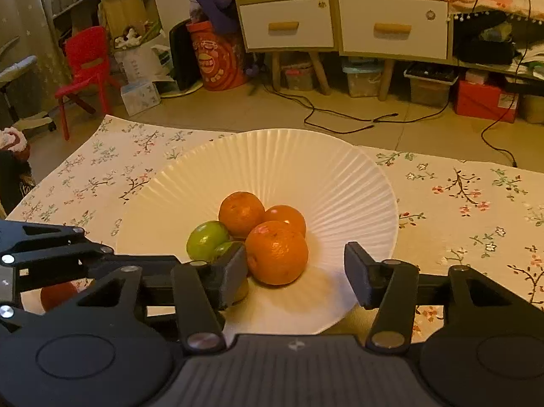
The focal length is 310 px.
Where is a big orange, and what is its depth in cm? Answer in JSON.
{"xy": [277, 252], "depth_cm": 18.0}
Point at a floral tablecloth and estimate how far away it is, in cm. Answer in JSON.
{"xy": [508, 227], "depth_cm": 20.6}
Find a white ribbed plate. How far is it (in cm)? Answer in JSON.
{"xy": [340, 181], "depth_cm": 24.9}
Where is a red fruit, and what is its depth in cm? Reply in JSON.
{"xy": [59, 295], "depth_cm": 18.9}
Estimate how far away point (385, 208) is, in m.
0.205
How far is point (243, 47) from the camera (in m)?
1.330
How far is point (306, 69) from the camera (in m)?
1.170
